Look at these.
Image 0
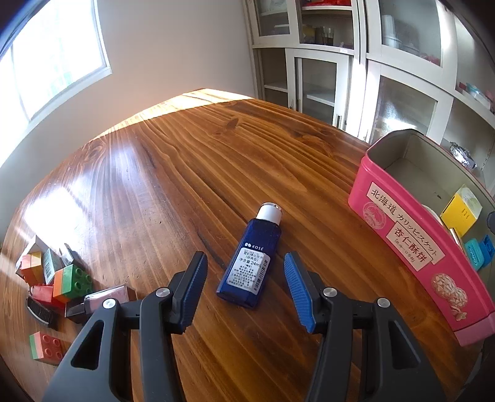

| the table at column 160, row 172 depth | 26 cm |
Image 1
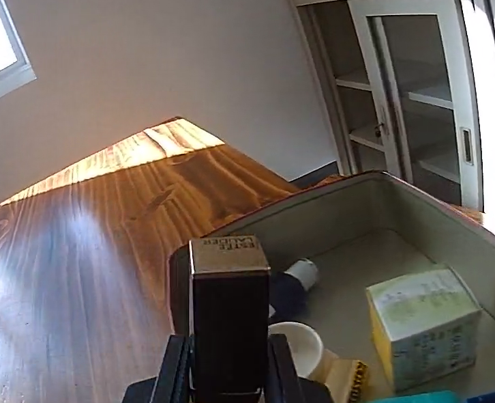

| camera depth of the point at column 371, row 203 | 33 cm |
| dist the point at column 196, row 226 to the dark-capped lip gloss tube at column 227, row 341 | 35 cm |
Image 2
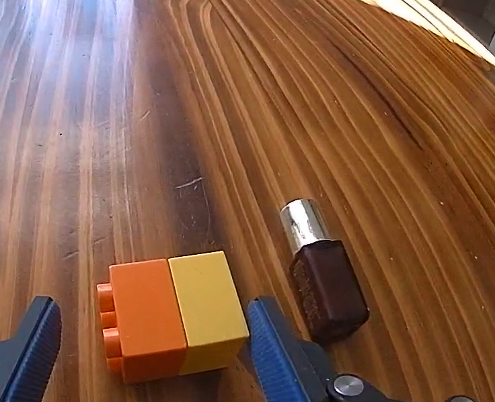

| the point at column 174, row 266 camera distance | 13 cm |
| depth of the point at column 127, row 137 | 21 cm |
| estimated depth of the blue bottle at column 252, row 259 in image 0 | 13 cm |
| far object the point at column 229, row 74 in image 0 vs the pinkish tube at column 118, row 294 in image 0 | The point at column 229, row 74 in image 0 |
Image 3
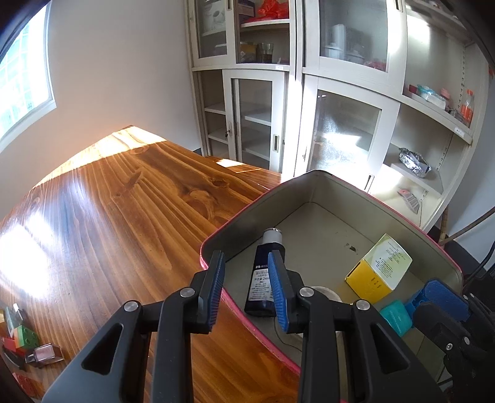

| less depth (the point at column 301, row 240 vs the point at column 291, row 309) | The point at column 291, row 309 |
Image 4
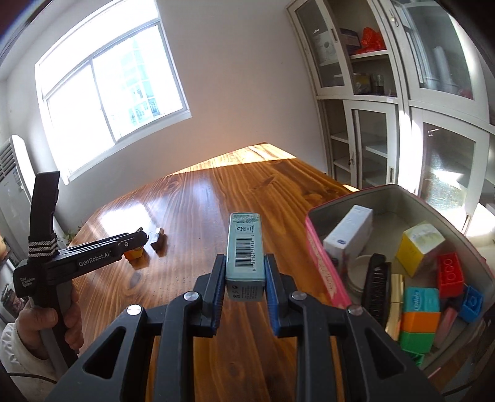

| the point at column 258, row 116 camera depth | 129 cm |
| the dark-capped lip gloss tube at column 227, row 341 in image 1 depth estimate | 10 cm |
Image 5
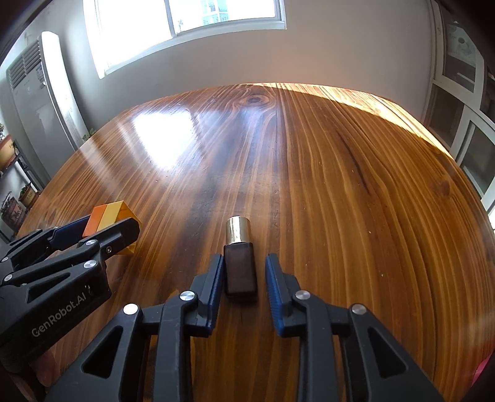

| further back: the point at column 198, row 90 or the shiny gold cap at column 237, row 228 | The point at column 198, row 90 |
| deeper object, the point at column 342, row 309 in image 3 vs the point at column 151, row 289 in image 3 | The point at column 151, row 289 in image 3 |
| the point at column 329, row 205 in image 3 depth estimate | 24 cm |
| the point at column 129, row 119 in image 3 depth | 98 cm |
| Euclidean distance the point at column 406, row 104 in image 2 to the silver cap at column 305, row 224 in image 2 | 18 cm |
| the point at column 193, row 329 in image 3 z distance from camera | 7 cm |
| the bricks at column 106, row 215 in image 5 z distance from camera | 12 cm |
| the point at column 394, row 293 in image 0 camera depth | 11 cm |
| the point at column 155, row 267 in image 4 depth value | 32 cm |
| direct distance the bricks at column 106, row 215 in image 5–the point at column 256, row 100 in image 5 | 37 cm |
